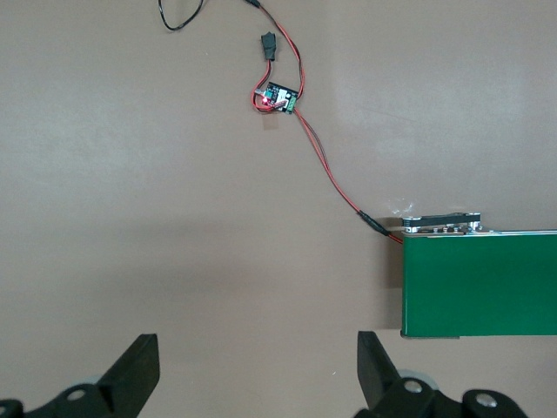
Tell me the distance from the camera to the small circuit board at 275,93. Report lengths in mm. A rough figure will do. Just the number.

514

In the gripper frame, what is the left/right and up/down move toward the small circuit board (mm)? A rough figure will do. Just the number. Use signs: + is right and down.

[+1, -213]

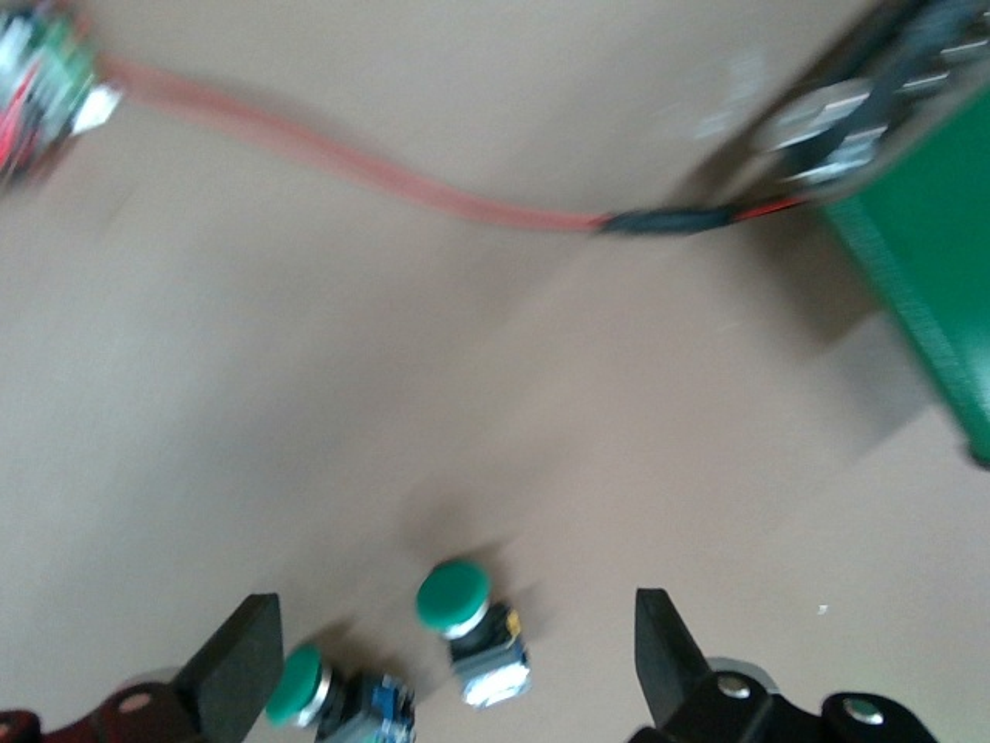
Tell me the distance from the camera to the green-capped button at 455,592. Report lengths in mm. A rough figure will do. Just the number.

299

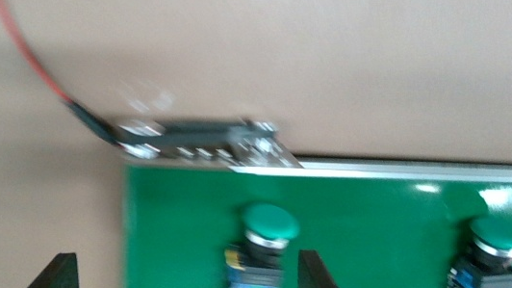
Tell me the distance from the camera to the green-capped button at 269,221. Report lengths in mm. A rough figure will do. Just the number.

285

